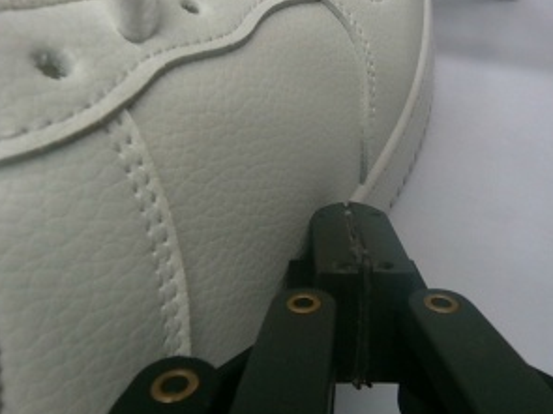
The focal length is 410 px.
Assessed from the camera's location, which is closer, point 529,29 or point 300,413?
point 300,413

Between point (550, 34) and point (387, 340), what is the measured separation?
16.4cm

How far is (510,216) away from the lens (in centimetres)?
13.4

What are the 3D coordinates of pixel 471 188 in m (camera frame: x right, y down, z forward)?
(0.071, -0.007, 0.142)

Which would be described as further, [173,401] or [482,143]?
[482,143]

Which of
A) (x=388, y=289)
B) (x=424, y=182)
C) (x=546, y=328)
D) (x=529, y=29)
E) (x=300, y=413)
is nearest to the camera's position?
(x=300, y=413)

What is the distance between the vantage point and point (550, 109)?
14.8 centimetres

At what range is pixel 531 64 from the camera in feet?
0.52

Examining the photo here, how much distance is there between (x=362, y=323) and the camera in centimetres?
7.6

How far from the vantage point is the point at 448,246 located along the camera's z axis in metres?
0.14

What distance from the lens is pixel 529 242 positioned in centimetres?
12.9

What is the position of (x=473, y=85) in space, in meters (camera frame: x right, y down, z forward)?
(0.081, -0.050, 0.161)

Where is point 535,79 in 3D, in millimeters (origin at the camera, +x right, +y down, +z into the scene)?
(105, -52, 156)

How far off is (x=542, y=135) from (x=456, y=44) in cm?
5.7

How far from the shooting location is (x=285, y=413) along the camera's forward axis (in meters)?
0.05

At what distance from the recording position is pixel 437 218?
0.14m

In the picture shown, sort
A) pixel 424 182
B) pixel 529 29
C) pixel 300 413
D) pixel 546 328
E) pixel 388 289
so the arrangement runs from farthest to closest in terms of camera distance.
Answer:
pixel 529 29, pixel 424 182, pixel 546 328, pixel 388 289, pixel 300 413

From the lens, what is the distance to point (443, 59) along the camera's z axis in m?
0.17

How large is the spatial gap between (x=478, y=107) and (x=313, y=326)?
132 mm

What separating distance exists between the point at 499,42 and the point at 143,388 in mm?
186

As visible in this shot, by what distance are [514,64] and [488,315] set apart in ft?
0.35

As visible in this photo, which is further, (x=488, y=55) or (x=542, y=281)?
(x=488, y=55)
